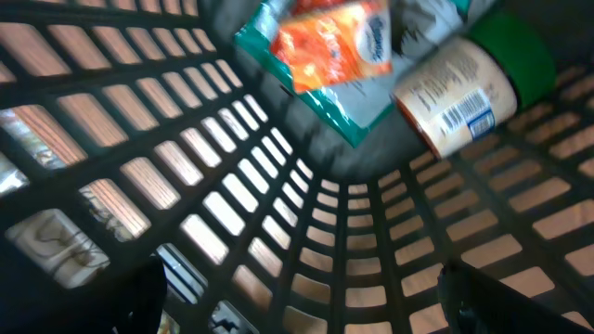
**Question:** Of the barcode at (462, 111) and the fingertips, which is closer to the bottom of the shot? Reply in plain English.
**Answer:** The fingertips are nearer the bottom of the shot than the barcode at (462, 111).

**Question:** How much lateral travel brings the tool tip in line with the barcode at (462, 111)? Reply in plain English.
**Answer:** Around 4.1 inches to the right.

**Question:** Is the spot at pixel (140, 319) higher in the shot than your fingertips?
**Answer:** No.

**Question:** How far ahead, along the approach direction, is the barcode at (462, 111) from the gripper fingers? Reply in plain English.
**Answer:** Still 4.6 inches.

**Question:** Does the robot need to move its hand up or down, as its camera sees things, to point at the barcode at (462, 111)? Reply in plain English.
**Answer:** It has to go up to point at the barcode at (462, 111).

